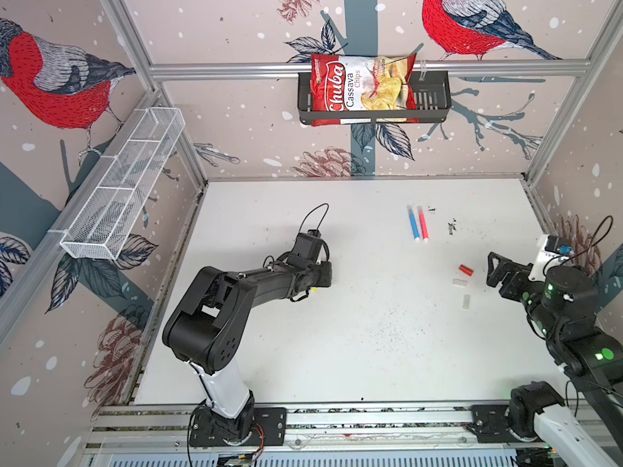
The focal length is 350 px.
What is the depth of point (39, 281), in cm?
58.2
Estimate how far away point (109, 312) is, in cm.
82.6
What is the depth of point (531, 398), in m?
0.657
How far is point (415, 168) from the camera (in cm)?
125.5
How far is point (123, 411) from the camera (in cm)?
78.3
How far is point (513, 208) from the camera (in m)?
1.170
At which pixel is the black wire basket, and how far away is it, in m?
(433, 91), 0.961 m
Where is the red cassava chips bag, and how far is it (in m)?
(340, 82), 0.888 m
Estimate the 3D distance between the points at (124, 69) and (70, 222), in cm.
44.2
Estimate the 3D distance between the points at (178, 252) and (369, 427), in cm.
76.1
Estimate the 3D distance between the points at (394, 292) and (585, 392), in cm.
51.1
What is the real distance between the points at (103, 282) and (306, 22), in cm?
79.7
